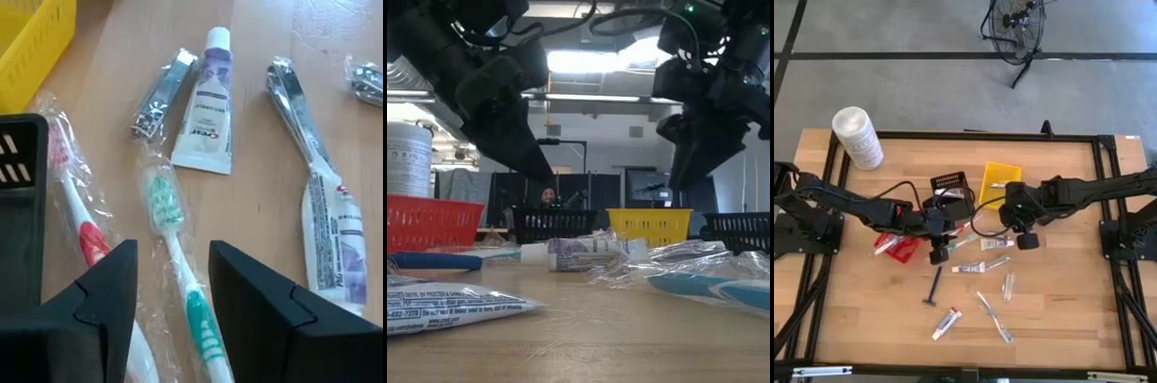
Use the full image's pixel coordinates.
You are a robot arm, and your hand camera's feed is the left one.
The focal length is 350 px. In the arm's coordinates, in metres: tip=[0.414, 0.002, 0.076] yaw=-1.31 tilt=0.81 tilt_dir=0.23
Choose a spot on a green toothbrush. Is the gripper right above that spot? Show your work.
Green toothbrush: pixel (166, 207)
Where the gripper would land: (157, 299)
Gap right in the image ≈ 0.006 m
Gap up in the image ≈ 0.044 m
Image right, in the arm's axes = (cos(yaw), sin(yaw)) = (cos(-1.31), sin(-1.31)) = (0.258, -0.966)
Image up, in the arm's axes = (-sin(yaw), cos(yaw)) = (0.966, 0.258)
Move = gap right × image right + gap up × image up = 0.006 × (0.258, -0.966) + 0.044 × (0.966, 0.258) = (0.044, 0.006) m
New position = tip + move = (0.414, 0.002) + (0.044, 0.006) = (0.458, 0.008) m
Length of the move = √(0.044² + 0.006²) = 0.044 m
Lined up (within 0.02 m)? 0.044 ≥ 0.02, so no
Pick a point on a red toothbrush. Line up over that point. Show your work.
Red toothbrush: pixel (76, 193)
Where the gripper would land: (157, 299)
Gap right in the image ≈ -0.045 m
Gap up in the image ≈ 0.059 m
Image right, in the arm's axes = (cos(yaw), sin(yaw)) = (cos(-1.31), sin(-1.31)) = (0.258, -0.966)
Image up, in the arm's axes = (-sin(yaw), cos(yaw)) = (0.966, 0.258)
Move = gap right × image right + gap up × image up = -0.045 × (0.258, -0.966) + 0.059 × (0.966, 0.258) = (0.045, 0.059) m
New position = tip + move = (0.414, 0.002) + (0.045, 0.059) = (0.459, 0.061) m
Length of the move = √(0.045² + 0.059²) = 0.074 m
Lined up before the move (within 0.02 m)? 0.074 ≥ 0.02, so no
